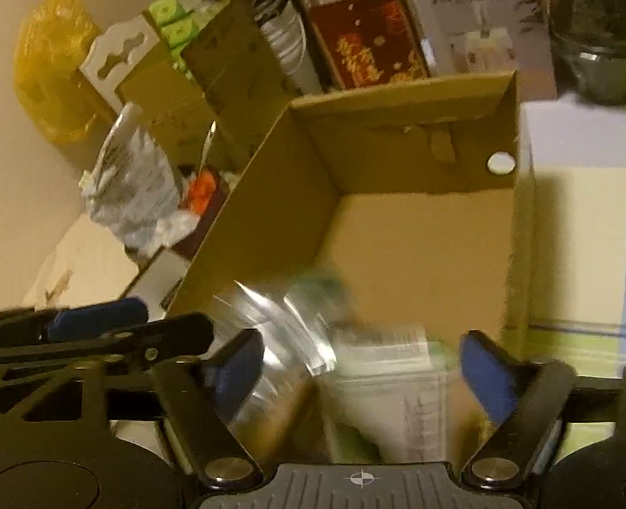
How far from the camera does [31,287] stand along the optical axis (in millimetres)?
1312

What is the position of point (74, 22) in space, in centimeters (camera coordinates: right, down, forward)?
(-75.6, -69.3, 111.7)

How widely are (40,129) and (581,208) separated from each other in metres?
1.490

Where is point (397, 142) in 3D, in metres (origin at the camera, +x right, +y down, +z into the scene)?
(0.074, -0.099, 0.387)

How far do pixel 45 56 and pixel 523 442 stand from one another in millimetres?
1448

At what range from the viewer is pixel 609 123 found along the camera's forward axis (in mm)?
377

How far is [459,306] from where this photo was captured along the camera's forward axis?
1.137ft

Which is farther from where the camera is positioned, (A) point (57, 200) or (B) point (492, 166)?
(A) point (57, 200)

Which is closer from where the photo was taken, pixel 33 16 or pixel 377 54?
pixel 377 54

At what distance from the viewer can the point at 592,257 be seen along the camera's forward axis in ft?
1.021

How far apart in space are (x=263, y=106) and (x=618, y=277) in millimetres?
1078

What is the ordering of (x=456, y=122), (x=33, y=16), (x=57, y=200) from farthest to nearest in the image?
(x=57, y=200)
(x=33, y=16)
(x=456, y=122)

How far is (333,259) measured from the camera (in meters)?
0.432

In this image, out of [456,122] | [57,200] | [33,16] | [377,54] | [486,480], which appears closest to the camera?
[486,480]

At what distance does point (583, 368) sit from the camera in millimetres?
267

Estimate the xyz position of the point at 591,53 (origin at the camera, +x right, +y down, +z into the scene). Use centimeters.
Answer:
(26.5, -19.3, 34.2)

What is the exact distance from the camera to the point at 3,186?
3.927ft

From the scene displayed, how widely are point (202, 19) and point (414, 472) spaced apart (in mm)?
1324

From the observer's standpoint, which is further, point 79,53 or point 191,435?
point 79,53

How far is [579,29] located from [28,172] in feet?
4.969

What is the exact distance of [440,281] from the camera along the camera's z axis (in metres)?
0.369

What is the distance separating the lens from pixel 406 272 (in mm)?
390

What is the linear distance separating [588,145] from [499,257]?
0.525ft
